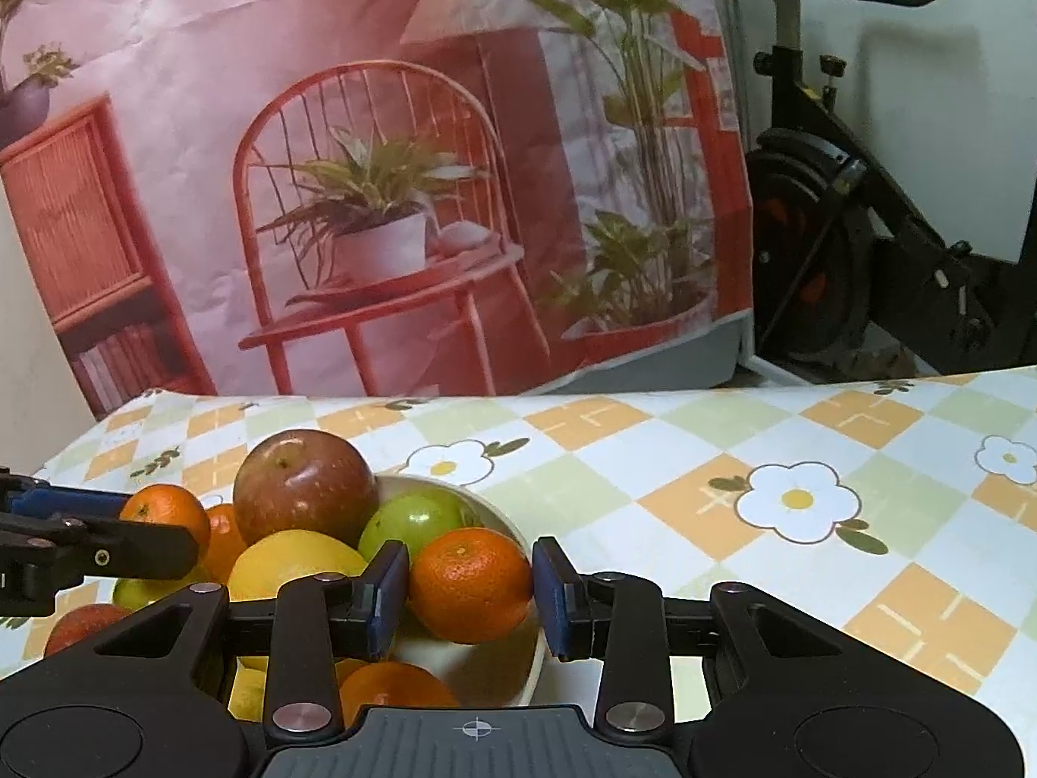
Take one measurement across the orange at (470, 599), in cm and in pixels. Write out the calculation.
Physical size ≈ 2.9 cm
Edge pixels: (470, 528), (470, 643)
Size in the image = 643 − 528 = 115 px
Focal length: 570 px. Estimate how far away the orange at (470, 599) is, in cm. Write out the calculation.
Depth = focal length × physical size / size in the image = 570 × 2.9 / 115 = 14.4 cm
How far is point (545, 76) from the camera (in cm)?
78.3
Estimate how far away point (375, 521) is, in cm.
20.2
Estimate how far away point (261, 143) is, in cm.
69.6
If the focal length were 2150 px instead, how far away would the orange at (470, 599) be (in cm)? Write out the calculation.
Depth = focal length × physical size / size in the image = 2150 × 2.9 / 115 = 54.2 cm
